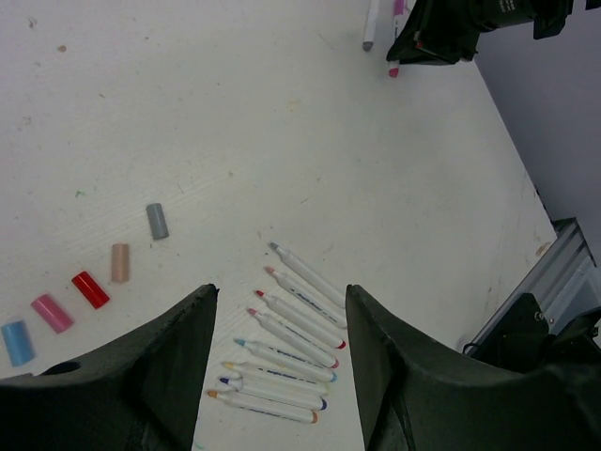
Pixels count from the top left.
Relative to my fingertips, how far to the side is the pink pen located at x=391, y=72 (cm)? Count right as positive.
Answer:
12.2
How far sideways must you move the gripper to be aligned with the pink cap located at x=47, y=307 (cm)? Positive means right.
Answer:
-18.6
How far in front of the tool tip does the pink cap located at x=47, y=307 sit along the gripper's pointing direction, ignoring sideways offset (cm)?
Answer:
5.7
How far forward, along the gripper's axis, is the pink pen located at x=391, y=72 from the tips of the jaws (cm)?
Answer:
39.0
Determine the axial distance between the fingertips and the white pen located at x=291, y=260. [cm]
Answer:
14.3
